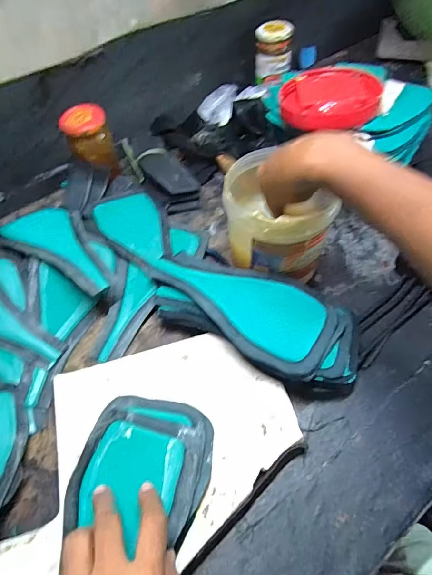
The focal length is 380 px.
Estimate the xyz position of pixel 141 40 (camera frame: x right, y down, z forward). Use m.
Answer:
(-0.116, -0.386, 0.587)

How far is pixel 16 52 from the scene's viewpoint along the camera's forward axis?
0.497 meters

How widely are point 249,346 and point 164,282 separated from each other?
0.137 meters

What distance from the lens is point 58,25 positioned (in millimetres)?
505

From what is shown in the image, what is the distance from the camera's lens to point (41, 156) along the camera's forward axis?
0.594m

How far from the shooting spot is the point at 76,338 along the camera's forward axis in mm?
439

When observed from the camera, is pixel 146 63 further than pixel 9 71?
Yes

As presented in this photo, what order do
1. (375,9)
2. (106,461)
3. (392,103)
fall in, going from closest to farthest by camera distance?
1. (106,461)
2. (392,103)
3. (375,9)

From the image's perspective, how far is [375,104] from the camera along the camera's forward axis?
438 mm

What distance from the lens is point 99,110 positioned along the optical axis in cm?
52.9

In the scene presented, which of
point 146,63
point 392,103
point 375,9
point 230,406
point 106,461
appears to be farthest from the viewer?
point 375,9

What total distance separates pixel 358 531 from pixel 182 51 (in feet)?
2.314

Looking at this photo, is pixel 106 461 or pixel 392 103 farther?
pixel 392 103

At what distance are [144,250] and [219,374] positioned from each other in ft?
0.651

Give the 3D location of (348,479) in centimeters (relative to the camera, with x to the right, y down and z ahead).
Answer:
(12.0, 17.5, 34.2)

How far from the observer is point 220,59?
0.679m

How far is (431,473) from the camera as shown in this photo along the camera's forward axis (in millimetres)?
342

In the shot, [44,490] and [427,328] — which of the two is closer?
[44,490]

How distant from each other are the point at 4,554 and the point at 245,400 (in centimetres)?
23.5

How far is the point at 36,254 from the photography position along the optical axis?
0.447 m

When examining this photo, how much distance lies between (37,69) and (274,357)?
504mm

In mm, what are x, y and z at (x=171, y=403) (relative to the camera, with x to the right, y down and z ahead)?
(-43, 111, 359)

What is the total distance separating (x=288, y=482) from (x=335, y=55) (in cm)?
86.8
